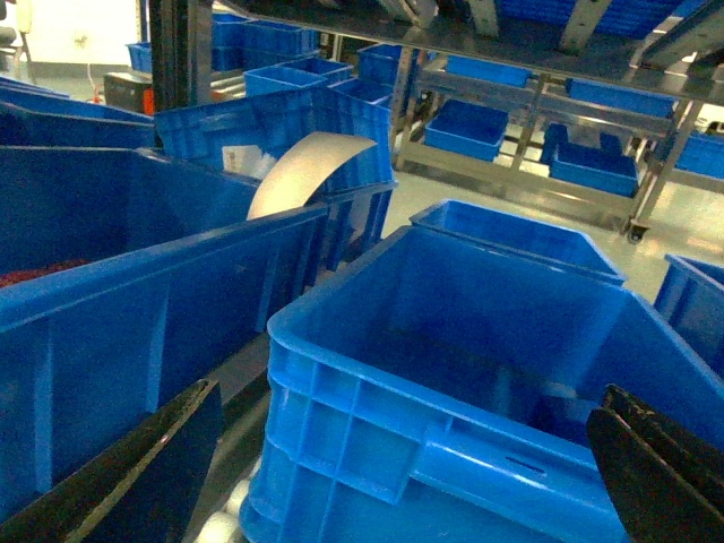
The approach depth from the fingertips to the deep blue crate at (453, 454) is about 0.082 meters.
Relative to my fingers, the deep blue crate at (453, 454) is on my right.
